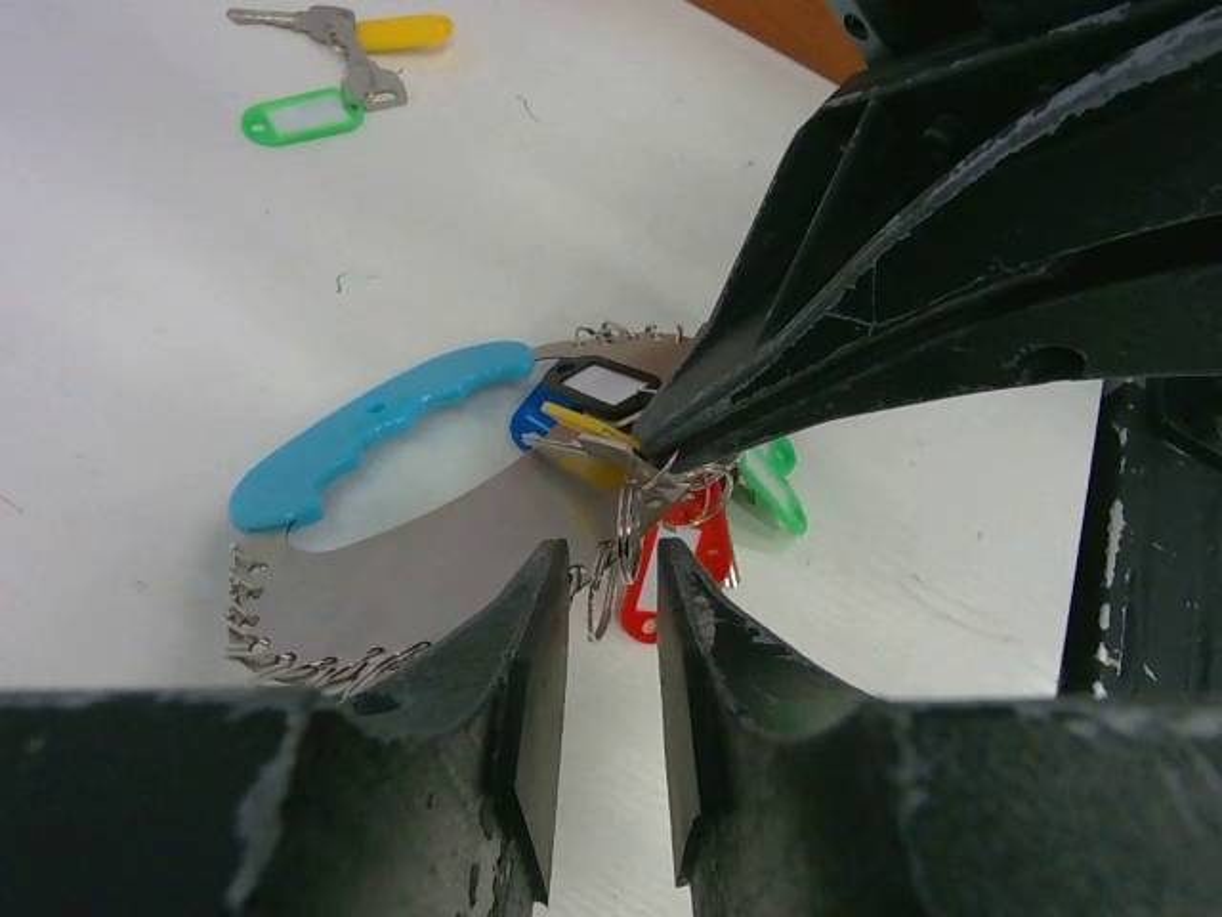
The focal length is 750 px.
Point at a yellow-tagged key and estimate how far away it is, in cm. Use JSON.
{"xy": [405, 33], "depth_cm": 33.3}
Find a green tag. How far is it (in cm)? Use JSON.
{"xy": [325, 113], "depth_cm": 30.4}
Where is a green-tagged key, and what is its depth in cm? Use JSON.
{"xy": [766, 467], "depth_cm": 26.1}
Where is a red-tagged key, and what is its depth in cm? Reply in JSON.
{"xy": [711, 543], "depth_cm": 24.1}
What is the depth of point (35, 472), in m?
0.21
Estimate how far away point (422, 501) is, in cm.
24.0
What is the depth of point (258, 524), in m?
0.20
